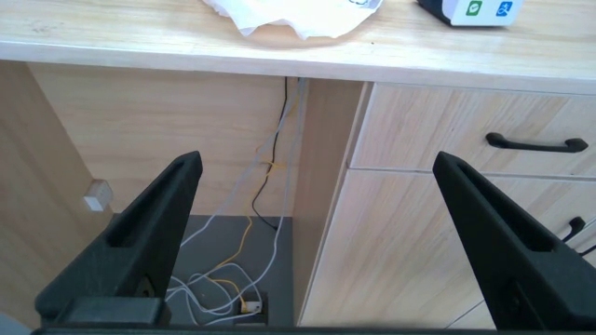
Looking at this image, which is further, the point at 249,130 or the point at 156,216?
the point at 249,130

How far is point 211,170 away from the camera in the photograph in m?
1.078

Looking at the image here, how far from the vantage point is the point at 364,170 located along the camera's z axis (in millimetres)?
429

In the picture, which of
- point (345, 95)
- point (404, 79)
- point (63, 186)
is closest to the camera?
point (404, 79)

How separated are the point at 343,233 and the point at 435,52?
0.310m

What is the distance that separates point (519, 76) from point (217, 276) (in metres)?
1.039

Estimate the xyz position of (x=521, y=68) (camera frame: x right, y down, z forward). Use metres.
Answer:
(0.246, -0.114, 0.330)

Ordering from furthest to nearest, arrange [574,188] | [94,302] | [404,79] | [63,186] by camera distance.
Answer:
[63,186] > [574,188] > [404,79] > [94,302]

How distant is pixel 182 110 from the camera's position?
35.08 inches

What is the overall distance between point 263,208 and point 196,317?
0.441 m

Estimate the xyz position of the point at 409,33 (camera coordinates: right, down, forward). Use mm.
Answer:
(135, -165, 359)

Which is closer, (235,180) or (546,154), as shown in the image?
(546,154)

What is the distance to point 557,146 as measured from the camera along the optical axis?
38.7 cm

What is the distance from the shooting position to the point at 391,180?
1.438 ft

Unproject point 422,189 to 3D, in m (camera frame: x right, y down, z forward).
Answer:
(0.188, 0.023, 0.453)

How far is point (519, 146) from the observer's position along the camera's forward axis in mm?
378

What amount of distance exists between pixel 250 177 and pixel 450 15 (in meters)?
0.839

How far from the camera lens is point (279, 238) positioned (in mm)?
1200

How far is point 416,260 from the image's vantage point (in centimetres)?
59.5

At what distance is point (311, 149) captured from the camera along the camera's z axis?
74.9 centimetres

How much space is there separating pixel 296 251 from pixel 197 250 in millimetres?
394

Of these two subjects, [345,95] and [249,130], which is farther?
[249,130]

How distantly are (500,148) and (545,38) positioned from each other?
14.0 centimetres
